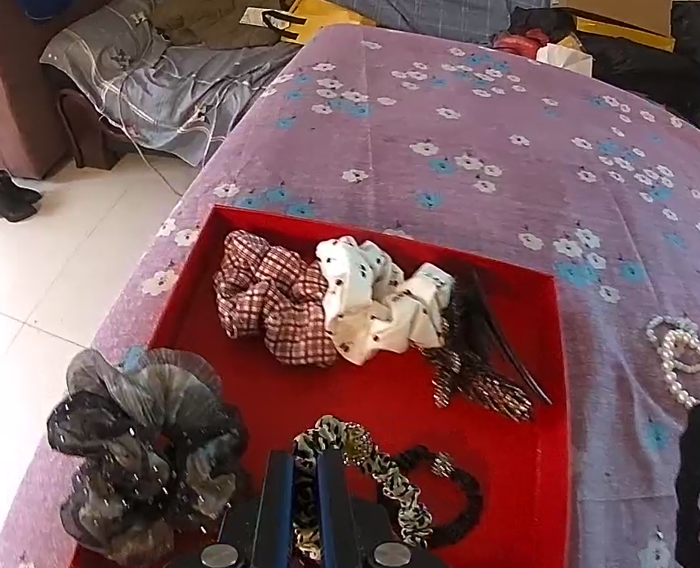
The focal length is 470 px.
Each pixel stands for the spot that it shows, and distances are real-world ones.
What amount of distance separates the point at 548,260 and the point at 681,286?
6.15 inches

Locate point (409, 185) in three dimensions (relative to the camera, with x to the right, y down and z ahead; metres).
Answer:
(0.052, -0.086, 0.395)

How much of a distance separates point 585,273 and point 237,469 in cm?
30.9

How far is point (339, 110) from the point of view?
462 millimetres

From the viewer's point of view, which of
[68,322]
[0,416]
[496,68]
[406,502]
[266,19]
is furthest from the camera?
[266,19]

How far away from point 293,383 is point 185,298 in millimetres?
84

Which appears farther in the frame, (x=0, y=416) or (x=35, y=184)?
(x=35, y=184)

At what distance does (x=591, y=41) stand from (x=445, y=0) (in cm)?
52.1

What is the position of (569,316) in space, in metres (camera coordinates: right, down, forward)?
(0.164, 0.020, 0.318)

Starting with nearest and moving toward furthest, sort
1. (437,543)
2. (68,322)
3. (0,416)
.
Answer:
(437,543), (0,416), (68,322)

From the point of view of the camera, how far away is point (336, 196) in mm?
377

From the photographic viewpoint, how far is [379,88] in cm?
50.9

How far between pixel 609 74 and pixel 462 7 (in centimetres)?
55.2

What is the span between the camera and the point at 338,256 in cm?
26.0

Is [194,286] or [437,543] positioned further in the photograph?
[194,286]

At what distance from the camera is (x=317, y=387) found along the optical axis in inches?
10.16

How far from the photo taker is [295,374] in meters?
0.261

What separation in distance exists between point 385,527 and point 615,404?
25.9 cm

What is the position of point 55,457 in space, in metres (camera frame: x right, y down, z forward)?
(-0.172, 0.098, 0.218)

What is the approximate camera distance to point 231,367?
25.9 centimetres

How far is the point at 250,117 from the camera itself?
1.454 feet

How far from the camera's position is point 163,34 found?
140.3 centimetres

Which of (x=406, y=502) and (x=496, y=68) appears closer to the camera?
(x=406, y=502)
